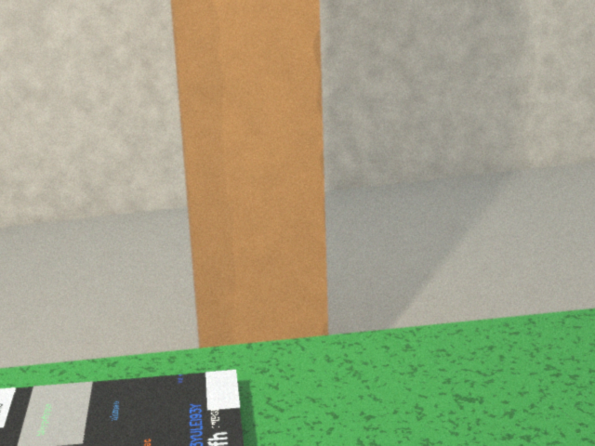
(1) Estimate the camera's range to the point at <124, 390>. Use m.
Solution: 0.6
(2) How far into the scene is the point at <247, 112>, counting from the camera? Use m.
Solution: 2.0
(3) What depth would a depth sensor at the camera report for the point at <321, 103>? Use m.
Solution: 2.0
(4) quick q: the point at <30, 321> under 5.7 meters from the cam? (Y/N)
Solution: Y
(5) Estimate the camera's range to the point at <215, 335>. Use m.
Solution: 2.2
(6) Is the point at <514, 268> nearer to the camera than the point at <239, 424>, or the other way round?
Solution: point at <239, 424>
